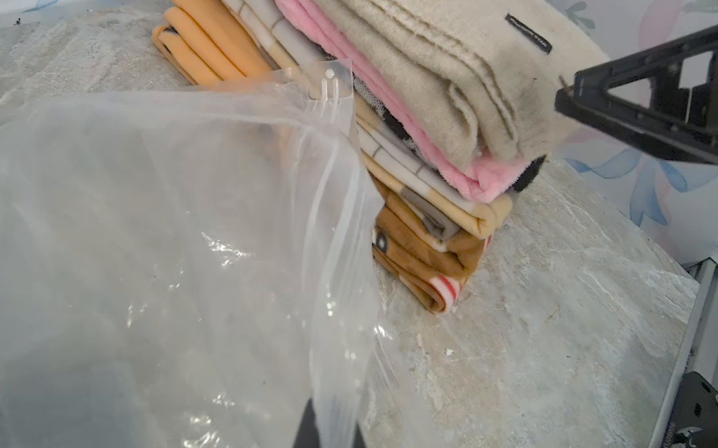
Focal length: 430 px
Please report the distance between the lens and the point at (226, 70). Roughly is fine.

About 44 centimetres.

Please report the distance between the lens and the point at (541, 362). Roughly is fine.

About 45 centimetres.

Please report the distance between the lens and the point at (64, 43). Roughly is fine.

About 42 centimetres.

Please report the distance between the lens and the point at (220, 7). Roughly is fine.

About 46 centimetres.

Please report the distance between the lens and the point at (376, 236). Roughly is fine.

About 41 centimetres.

Please report the distance between the lens and the point at (623, 332). Roughly is fine.

About 51 centimetres.

how far is the point at (226, 70) from the point at (541, 362) in real life
Roughly is fine.

About 42 centimetres.

